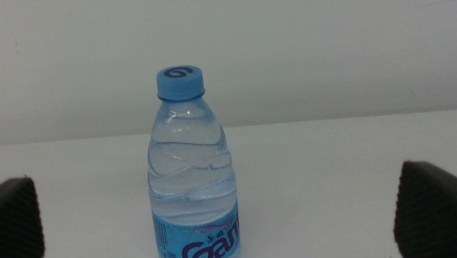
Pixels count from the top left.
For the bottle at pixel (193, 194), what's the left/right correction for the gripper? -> Left 1.1 cm
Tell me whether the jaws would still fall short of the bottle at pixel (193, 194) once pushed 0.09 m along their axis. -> Yes
